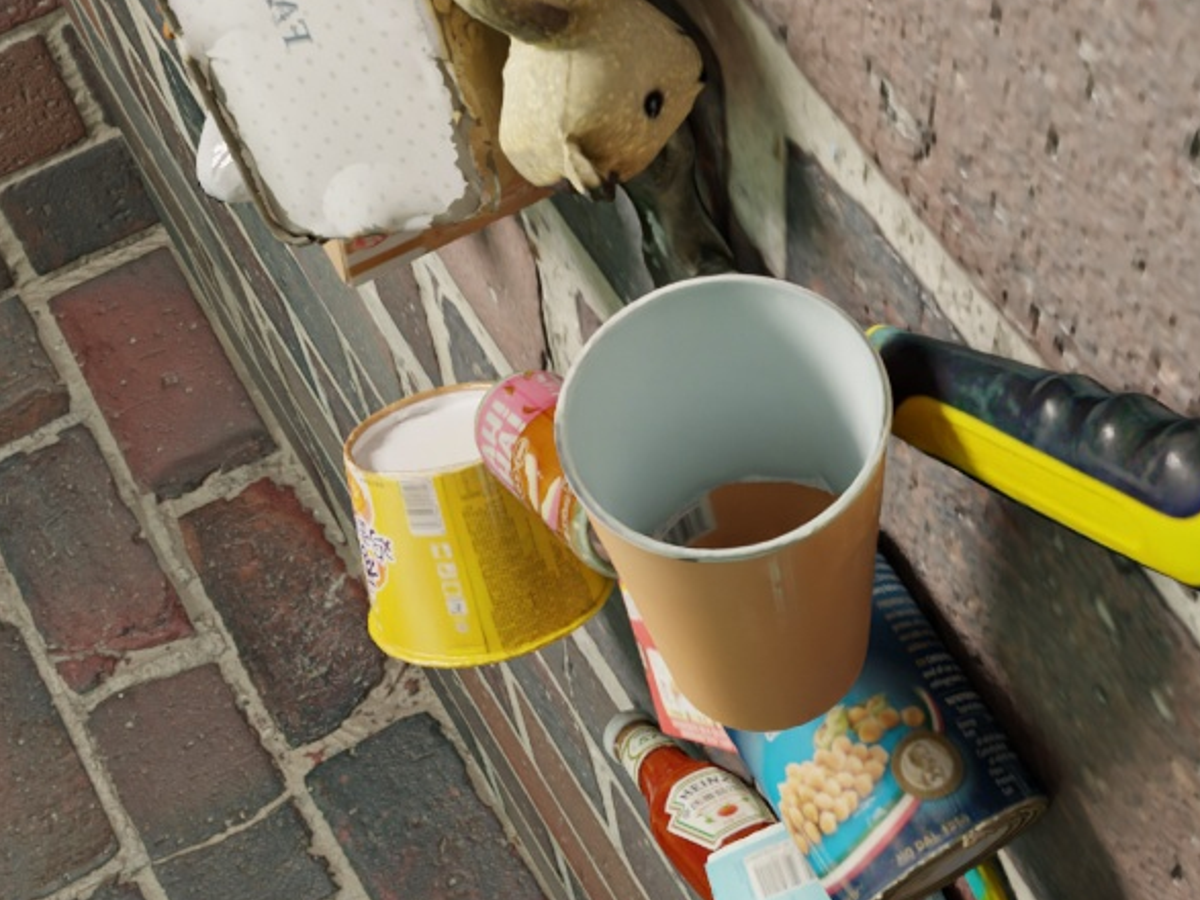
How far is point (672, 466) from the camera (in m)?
0.446
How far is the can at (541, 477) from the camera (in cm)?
83.8
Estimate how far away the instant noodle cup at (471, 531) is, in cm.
100.4
